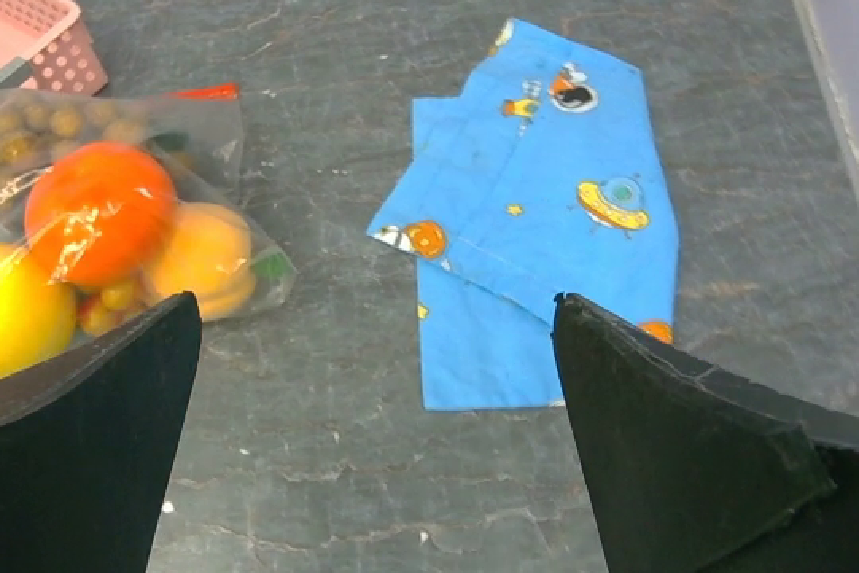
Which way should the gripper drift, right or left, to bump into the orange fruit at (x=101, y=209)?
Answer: Left.
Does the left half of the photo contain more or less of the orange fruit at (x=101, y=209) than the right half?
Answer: More.
